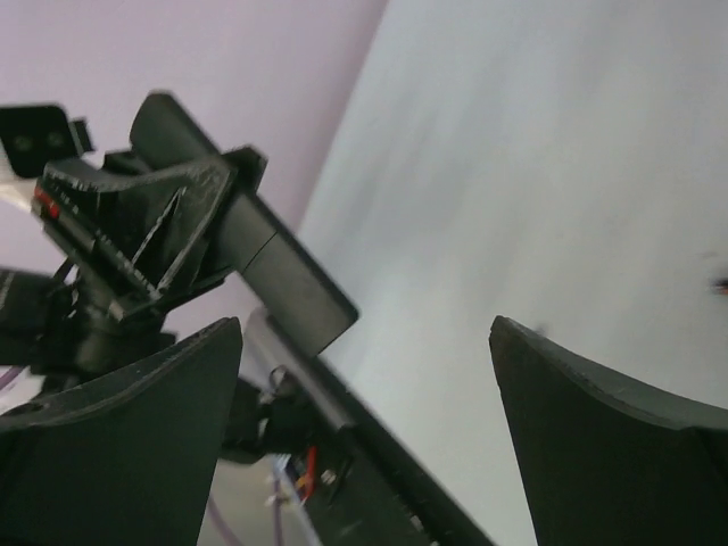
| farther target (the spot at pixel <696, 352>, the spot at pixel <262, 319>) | the spot at pixel <262, 319> |
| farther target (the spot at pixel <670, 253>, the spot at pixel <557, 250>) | the spot at pixel <557, 250> |
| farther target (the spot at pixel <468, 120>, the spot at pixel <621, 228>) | the spot at pixel <468, 120> |
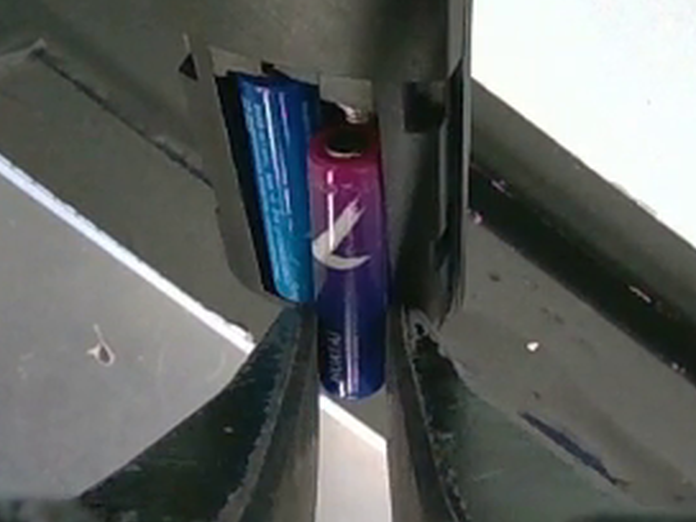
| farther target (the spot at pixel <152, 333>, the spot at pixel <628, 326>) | the spot at pixel <152, 333> |
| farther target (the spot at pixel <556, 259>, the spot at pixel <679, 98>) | the spot at pixel <556, 259> |
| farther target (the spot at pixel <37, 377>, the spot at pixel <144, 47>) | the spot at pixel <37, 377> |
